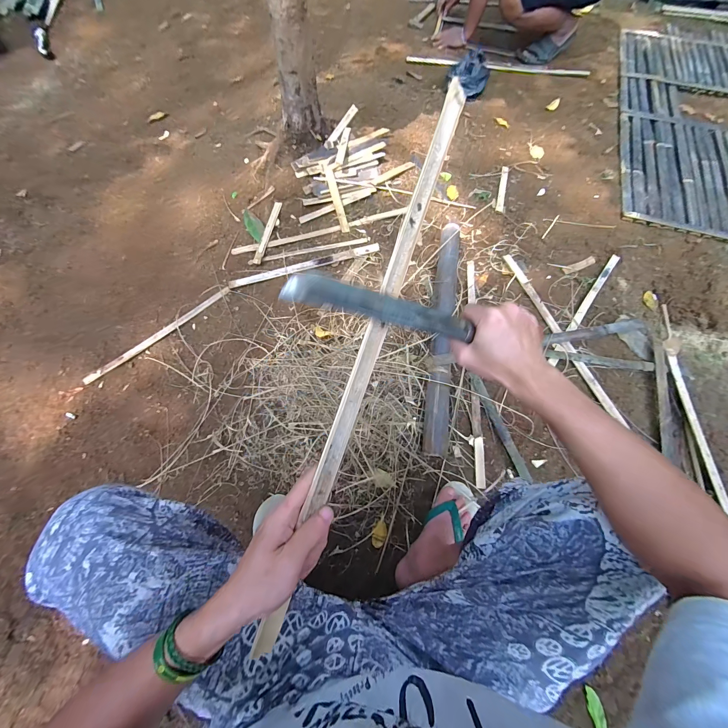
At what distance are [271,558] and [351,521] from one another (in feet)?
1.575

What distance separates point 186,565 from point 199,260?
924 millimetres

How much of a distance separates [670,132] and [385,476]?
198.1 centimetres

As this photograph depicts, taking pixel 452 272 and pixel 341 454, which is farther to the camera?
pixel 452 272

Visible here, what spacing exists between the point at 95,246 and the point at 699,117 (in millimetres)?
2705

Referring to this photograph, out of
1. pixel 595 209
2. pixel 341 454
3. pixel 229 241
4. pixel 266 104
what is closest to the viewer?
pixel 341 454

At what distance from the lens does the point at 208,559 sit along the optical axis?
15.97 inches

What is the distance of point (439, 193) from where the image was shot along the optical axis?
113.2 cm

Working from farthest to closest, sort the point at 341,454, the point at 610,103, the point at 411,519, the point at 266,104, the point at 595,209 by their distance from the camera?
the point at 610,103 > the point at 266,104 > the point at 595,209 > the point at 411,519 > the point at 341,454

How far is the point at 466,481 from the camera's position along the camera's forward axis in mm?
773

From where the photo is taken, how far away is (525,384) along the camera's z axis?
339 millimetres

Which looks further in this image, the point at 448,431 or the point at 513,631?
the point at 448,431

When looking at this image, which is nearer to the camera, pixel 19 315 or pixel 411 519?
pixel 411 519

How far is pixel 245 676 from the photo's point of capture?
38.1 cm

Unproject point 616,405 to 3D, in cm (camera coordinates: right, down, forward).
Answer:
(70.4, 11.5, 85.5)

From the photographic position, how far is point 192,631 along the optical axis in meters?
0.278

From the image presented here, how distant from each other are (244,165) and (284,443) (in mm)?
1058

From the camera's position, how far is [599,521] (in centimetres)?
33.0

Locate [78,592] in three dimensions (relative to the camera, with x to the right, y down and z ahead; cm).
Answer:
(-31.3, 25.1, 33.5)

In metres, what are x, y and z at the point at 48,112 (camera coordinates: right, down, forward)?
(-1.371, -1.093, 1.329)

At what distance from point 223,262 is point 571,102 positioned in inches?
71.80

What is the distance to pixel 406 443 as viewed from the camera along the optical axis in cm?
77.3

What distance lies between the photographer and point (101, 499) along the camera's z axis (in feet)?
1.207
